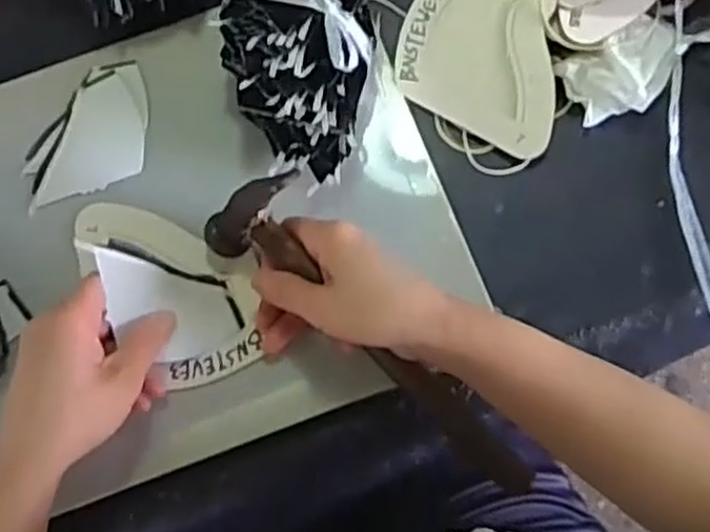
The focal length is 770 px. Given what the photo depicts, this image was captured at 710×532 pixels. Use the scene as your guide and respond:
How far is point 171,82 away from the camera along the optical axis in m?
0.516

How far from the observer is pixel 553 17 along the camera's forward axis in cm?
51.2

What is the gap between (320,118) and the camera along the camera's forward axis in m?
0.447

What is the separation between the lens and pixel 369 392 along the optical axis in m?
0.466

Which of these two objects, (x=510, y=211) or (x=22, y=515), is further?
(x=510, y=211)

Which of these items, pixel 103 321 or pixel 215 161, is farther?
pixel 215 161

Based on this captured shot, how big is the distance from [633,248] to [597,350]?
0.238 feet

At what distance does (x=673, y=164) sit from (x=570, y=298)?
11.5 cm

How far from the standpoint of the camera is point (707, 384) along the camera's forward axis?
117.0 cm

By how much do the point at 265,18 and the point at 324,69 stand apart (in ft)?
0.164

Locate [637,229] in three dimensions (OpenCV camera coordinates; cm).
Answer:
(18.8, -2.4, 50.5)

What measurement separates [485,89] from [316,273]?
7.23 inches

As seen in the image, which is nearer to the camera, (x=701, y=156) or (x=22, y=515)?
(x=22, y=515)

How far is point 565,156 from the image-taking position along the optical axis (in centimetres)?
51.7

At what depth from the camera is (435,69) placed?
524mm

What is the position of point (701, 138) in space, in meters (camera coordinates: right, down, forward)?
(0.231, -0.085, 0.507)

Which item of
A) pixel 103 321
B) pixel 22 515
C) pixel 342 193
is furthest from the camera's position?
pixel 342 193

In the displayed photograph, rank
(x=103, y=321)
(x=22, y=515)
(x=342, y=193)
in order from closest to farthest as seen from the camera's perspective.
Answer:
(x=22, y=515) → (x=103, y=321) → (x=342, y=193)

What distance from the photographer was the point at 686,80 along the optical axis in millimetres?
510

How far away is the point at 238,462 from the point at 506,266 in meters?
0.212

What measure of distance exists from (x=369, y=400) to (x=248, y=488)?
98mm

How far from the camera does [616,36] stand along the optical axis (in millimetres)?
520

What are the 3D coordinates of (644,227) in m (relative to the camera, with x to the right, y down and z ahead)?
(0.192, -0.026, 0.505)
